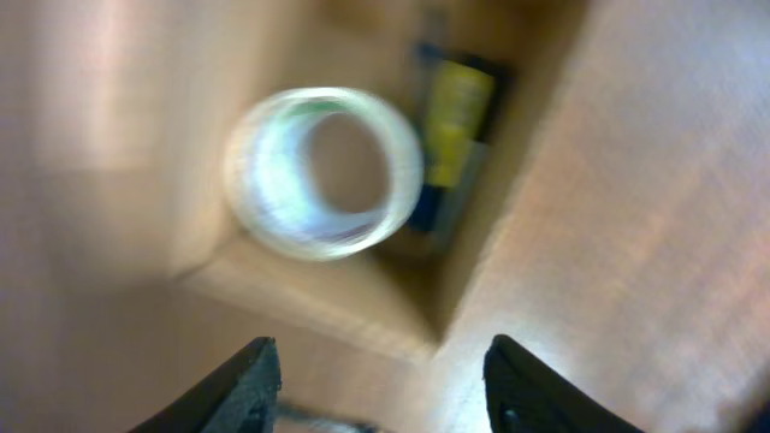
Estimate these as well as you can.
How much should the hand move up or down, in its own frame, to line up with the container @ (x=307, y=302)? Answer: 5.4 centimetres down.
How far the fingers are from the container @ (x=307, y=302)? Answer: 11.1 centimetres.
